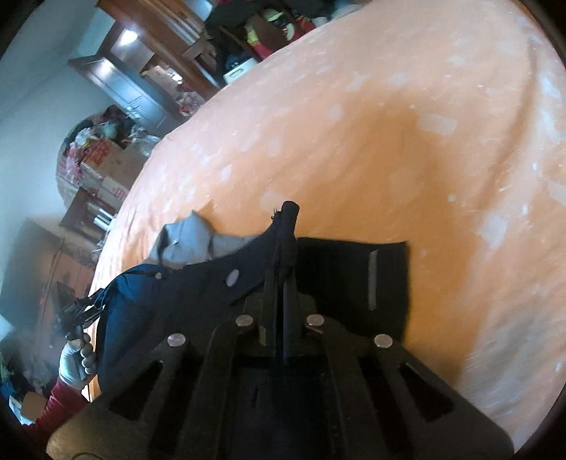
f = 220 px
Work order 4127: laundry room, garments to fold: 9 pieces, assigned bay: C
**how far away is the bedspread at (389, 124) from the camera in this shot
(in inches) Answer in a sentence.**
The bedspread at (389, 124) is at a depth of 7.0 in.

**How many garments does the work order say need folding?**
The work order lists 9 pieces to fold.

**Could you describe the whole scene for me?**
A dark gripper reaches over a wide surface covered in a pale-patterned cloth, with dark and grey fabric lying beneath it. The view is tilted, and the background holds a cluttered room with a pale wall, furniture and a pile of mixed fabrics. Part of a person's hand and red sleeve shows at the lower left.

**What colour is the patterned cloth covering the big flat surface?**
Peach-orange with paler patches

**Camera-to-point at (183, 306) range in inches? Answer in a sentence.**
The camera sees the point at (183, 306) at a depth of 8.8 in.

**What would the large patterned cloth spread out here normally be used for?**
Covering a bed

